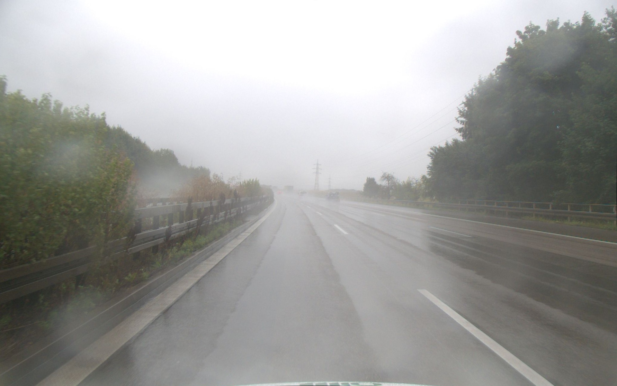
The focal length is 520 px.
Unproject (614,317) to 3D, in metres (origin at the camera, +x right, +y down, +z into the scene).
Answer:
(3.78, 1.53, 6.53)

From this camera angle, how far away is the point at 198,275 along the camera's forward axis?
9578 millimetres

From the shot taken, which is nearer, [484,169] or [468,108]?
[484,169]

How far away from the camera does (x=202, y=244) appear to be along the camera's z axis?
524 inches

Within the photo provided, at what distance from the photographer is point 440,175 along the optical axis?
57615 millimetres

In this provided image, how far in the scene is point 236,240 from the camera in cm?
1683

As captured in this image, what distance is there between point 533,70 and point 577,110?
7014 mm

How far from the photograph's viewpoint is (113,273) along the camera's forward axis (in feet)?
24.7

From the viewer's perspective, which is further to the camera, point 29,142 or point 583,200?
point 583,200

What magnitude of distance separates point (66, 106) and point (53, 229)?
1.71 metres

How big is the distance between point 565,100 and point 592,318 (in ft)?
120

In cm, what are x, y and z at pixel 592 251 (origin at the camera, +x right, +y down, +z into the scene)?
(762, 161, 1418)

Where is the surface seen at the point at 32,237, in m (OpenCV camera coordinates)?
(-2.59, 0.42, 4.78)

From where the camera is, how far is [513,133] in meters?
41.3

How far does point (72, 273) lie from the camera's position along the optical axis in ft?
19.9

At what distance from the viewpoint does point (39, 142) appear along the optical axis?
4.50 m

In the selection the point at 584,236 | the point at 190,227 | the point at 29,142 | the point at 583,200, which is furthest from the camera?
the point at 583,200

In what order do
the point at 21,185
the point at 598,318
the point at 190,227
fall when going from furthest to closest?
the point at 190,227 > the point at 598,318 > the point at 21,185

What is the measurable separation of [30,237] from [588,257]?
41.7 feet

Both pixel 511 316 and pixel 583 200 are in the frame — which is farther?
pixel 583 200

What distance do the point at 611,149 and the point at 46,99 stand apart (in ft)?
97.6

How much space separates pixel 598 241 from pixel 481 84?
3368 centimetres

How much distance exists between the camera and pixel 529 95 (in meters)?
40.8
